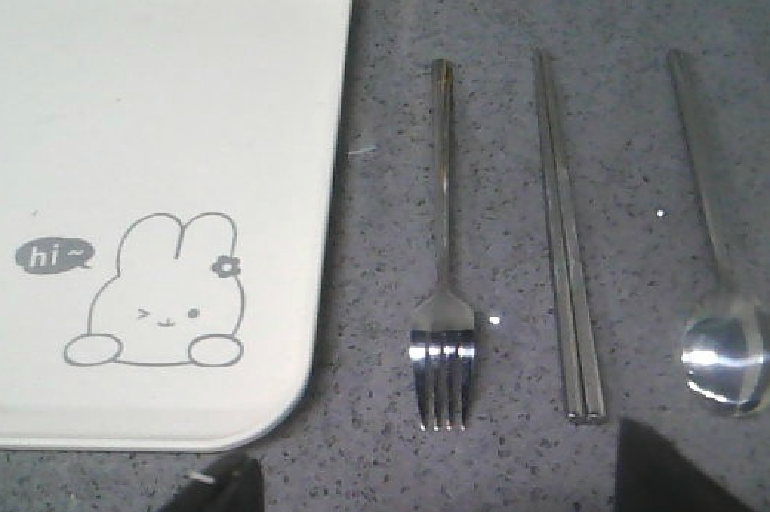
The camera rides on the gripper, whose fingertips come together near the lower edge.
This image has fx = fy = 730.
**Question:** Approach-axis distance from fingertips to the rabbit drawing, please.
**Answer:** Roughly 0.167 m.

**Question:** left shift needed to align gripper with the rabbit drawing? Return a boolean.
**Answer:** true

